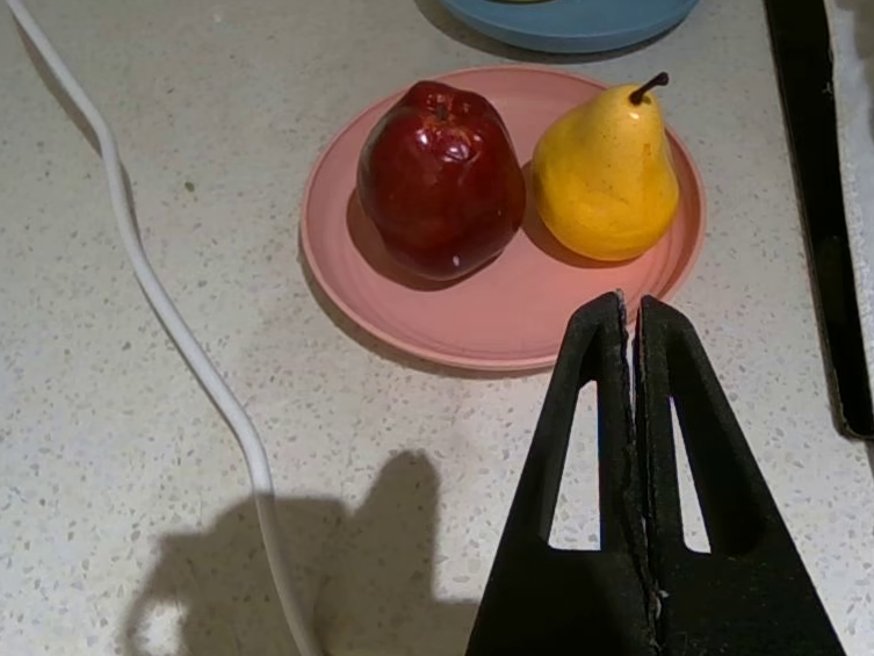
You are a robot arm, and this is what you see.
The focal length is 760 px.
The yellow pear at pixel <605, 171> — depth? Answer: 33.4 cm
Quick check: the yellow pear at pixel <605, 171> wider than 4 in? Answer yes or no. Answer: no
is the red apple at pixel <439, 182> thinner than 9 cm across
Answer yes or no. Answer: yes
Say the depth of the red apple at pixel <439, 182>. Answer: 31.7 cm
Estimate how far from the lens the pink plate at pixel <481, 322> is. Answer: 36.1 cm
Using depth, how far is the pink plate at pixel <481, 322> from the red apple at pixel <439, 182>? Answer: 7.3 cm
